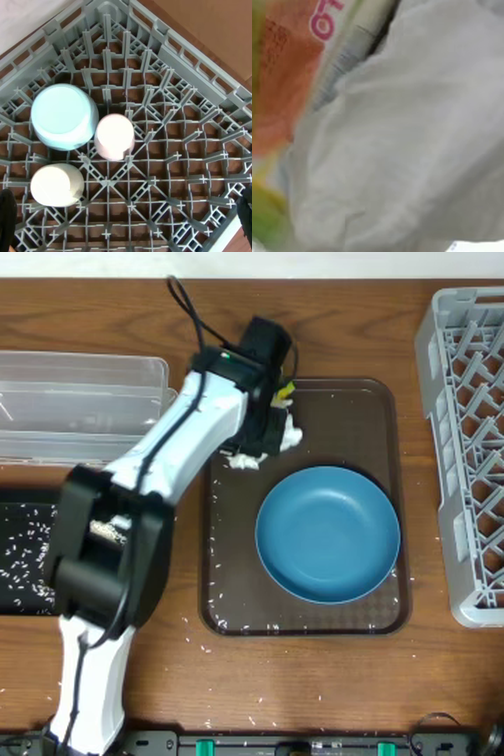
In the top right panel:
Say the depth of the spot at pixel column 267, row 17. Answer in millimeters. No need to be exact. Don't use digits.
One hundred fifteen millimetres.
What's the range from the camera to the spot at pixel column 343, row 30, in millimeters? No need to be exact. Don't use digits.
One hundred eighteen millimetres.
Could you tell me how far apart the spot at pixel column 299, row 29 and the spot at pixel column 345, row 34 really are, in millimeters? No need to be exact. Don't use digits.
Thirteen millimetres.
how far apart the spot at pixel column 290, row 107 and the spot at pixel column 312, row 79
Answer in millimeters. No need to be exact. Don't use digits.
Ten millimetres.
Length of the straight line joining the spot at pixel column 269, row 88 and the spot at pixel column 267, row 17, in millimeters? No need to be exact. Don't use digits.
Twenty millimetres.
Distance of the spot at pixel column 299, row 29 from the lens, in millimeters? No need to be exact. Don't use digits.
One hundred sixteen millimetres.
